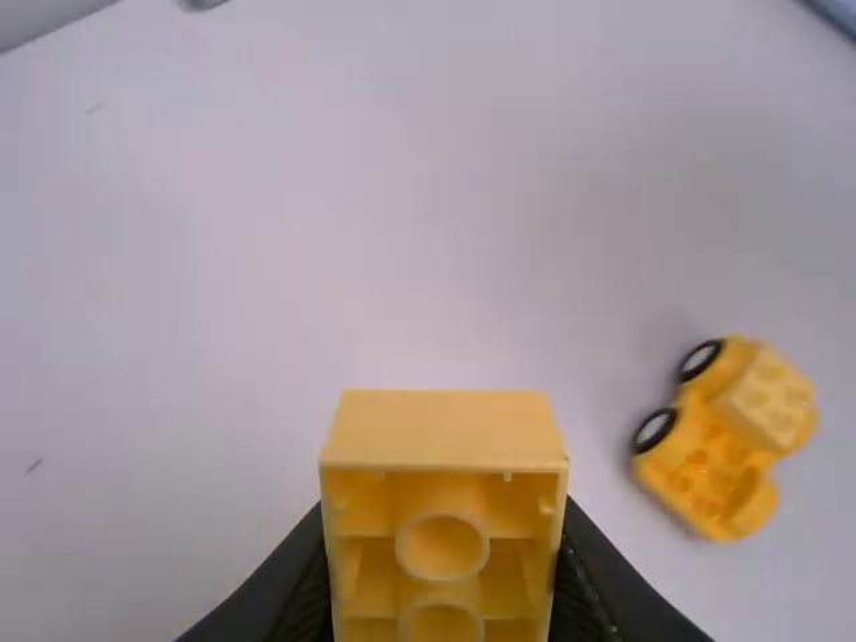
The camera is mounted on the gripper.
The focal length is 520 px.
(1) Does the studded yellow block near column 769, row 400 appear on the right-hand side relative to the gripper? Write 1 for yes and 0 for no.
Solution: 1
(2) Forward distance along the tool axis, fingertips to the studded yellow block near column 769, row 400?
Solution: 0.125 meters.
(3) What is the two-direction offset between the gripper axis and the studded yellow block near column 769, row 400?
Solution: Right 0.149 meters; down 0.060 meters.
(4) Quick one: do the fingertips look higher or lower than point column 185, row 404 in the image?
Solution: Lower.
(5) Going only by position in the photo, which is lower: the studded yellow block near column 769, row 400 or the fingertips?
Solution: The fingertips.
